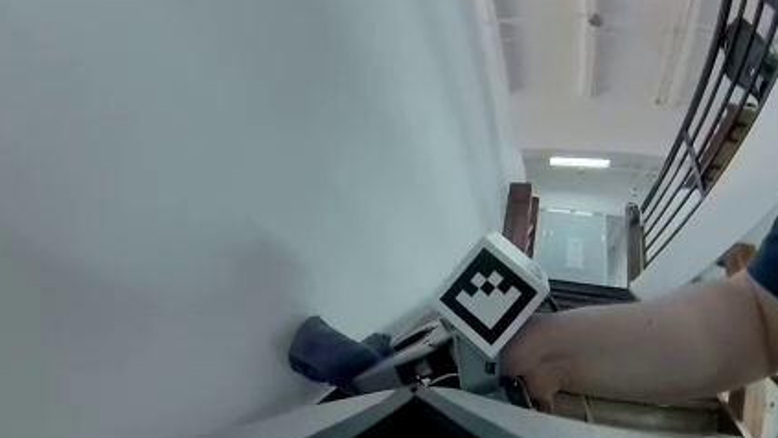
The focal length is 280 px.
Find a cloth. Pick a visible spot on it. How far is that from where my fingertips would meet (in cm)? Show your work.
Where the fingertips would meet: at (441, 382), depth ≈ 11.0 cm
Cloth: at (322, 354), depth ≈ 25.0 cm
Forward = object depth - fingertip depth = 25.0 - 11.0 = 14.0 cm
Right of the fingertips ≈ -10.3 cm
Down from the fingertips ≈ 4.2 cm
Straight-line distance = √(forward² + right² + down²) = √(14.0² + (-10.3)² + 4.2²) = 17.9 cm
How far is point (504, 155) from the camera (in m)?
1.313
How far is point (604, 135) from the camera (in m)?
3.604
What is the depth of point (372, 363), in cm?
26.3
